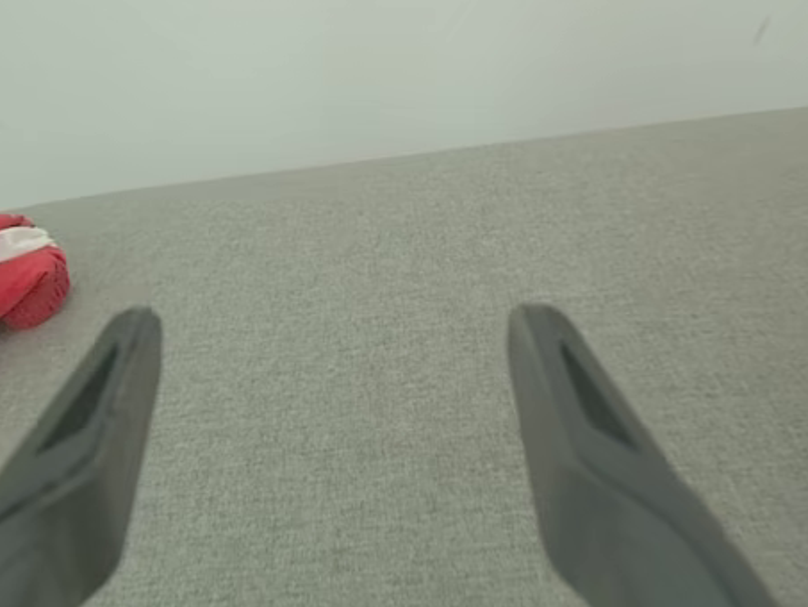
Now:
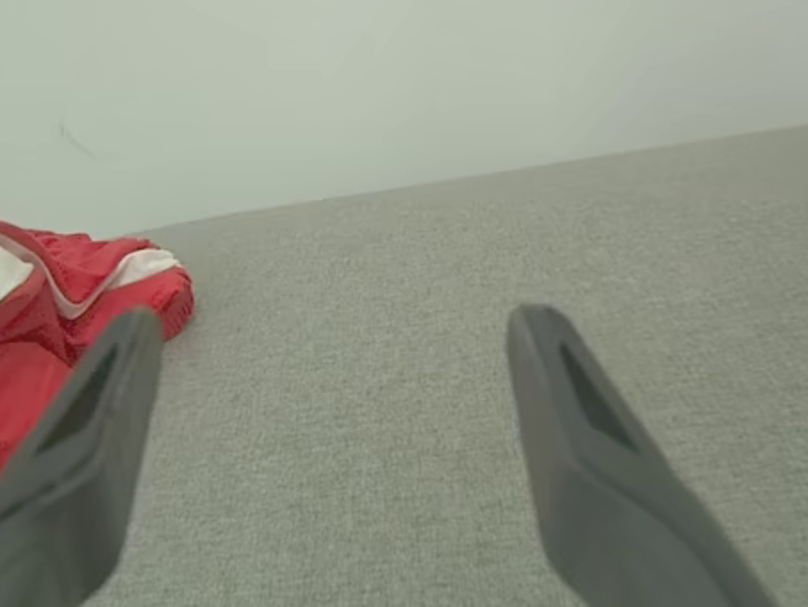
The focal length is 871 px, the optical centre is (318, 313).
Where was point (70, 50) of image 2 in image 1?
out of view
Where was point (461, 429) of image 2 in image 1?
[330, 426]
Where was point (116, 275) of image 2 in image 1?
out of view
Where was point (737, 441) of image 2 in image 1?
hidden
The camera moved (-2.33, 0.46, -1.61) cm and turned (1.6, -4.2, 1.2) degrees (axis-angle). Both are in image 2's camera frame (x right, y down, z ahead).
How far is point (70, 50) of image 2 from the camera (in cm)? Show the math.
In image 1: out of view, so can't triangulate
Depth by eye ~ 66.5 cm
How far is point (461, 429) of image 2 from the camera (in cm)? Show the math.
In image 1: (330, 426)
Lens distortion: small
Without the rotation = (330, 426) rotated by (-1.6, 4.2, -1.2) degrees = (397, 450)
Disparity in x = 397 - 461 = -64 px
Pixels from centre = 397 - 318 = 79 px
Depth = (focal length * move right - pixels from centre * move ahead) / disparity = (871 * (-2.33) - 79 * (-1.61)) / (-64) = (-2029.43 - (-127.19)) / (-64) = -1902.24 / (-64) = 29.7 cm
